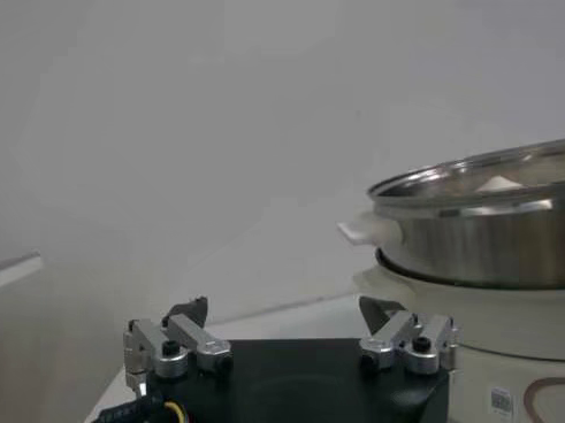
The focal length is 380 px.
**closer one? the spot at (363, 168) / the spot at (291, 337)
Tell me briefly.**
The spot at (291, 337) is closer.

**closer one? the spot at (81, 393) / the spot at (475, 287)
Tell me briefly.**
Going with the spot at (475, 287).

**Please report the distance between the lens and the spot at (89, 237). [centimetres] Tell me briefly.**
It's about 67.5 cm away.

